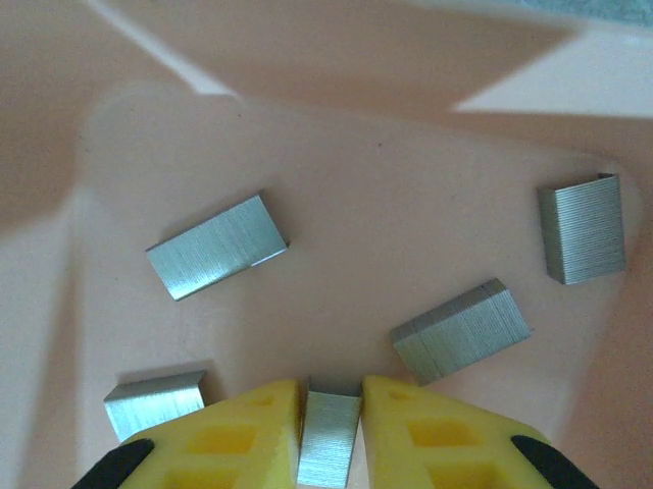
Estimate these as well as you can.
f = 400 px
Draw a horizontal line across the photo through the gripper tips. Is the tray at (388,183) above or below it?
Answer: The tray at (388,183) appears above the gripper tips in the photo.
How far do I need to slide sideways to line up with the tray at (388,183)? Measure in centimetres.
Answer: Measured left/right from the fingertips, the tray at (388,183) sits 1.1 centimetres to the right.
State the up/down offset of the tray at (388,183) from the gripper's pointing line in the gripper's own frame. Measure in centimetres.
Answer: Looking through the wrist camera, the vertical separation between the gripper's forward line and the tray at (388,183) is 4.9 centimetres up.
